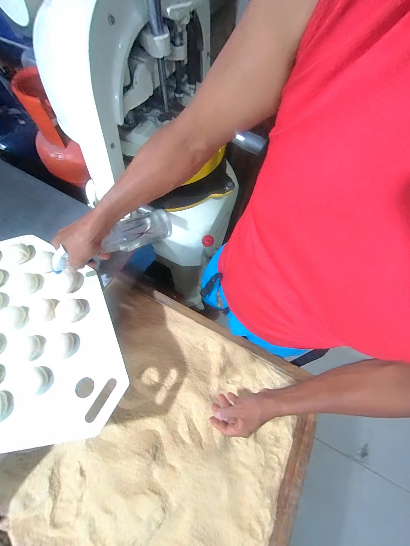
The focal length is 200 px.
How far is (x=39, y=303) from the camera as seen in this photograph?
43.6cm

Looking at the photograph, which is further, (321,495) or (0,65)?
(0,65)

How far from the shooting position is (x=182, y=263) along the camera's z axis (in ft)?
2.587

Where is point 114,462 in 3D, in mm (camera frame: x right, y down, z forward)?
(-206, 433, 458)

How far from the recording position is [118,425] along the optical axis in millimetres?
485

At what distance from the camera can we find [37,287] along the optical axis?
0.452 meters

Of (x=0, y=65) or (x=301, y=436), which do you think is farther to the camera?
(x=0, y=65)

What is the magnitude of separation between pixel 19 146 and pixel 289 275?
1274mm

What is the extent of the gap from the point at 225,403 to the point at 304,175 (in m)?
0.487

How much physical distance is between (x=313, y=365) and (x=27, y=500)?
0.718 m

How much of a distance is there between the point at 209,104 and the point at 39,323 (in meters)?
0.503

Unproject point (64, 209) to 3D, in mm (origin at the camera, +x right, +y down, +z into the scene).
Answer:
(-379, -171, 543)

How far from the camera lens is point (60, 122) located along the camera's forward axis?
462 millimetres

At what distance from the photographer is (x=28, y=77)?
67.8 cm

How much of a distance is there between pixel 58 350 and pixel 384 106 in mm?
557

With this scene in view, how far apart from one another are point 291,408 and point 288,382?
212 millimetres

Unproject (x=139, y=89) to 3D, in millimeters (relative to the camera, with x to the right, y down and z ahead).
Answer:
(-135, -383, 418)

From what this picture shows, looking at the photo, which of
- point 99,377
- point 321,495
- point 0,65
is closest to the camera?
point 99,377

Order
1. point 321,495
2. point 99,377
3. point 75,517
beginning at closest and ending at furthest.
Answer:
point 99,377 < point 75,517 < point 321,495

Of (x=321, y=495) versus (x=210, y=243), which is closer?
(x=210, y=243)

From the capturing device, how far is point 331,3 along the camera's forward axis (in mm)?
116

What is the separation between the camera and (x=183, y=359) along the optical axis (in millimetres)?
561

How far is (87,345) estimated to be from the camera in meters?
0.418
